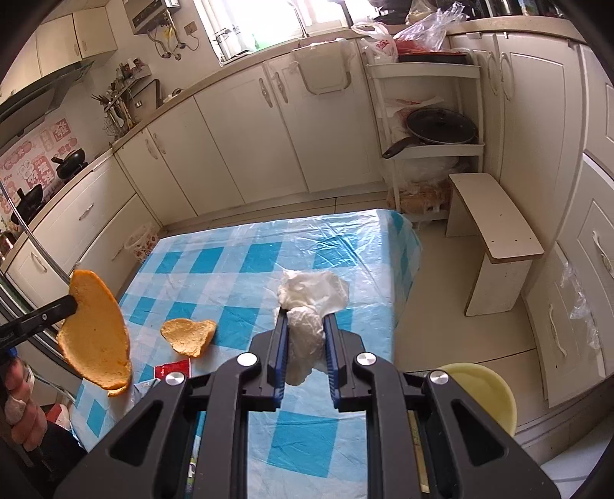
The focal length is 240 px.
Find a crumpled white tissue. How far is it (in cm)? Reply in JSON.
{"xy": [307, 303], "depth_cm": 10.6}
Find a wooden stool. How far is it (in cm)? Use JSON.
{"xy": [491, 238], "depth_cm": 41.8}
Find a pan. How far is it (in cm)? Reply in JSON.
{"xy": [434, 131], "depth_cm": 63.6}
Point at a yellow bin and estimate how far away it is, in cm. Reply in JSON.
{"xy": [487, 395], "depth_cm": 25.9}
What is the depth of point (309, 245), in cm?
32.3
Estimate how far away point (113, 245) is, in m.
1.06
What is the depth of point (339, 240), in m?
0.31
